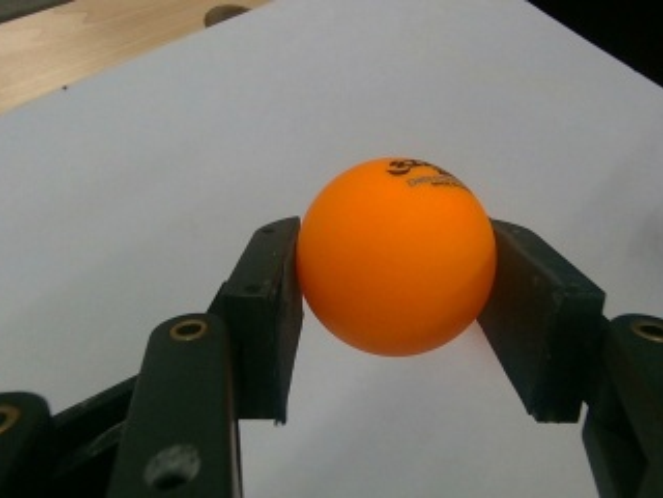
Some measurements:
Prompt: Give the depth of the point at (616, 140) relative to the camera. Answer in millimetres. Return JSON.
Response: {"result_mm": 352}

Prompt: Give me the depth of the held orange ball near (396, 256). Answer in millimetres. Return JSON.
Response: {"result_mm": 80}

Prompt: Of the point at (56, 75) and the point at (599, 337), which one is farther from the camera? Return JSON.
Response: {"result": "point at (56, 75)"}

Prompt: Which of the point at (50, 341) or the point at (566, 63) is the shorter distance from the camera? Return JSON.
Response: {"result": "point at (50, 341)"}

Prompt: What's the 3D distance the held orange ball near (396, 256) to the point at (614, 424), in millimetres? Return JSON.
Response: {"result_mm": 43}

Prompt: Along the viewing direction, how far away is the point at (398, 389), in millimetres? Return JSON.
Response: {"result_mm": 221}

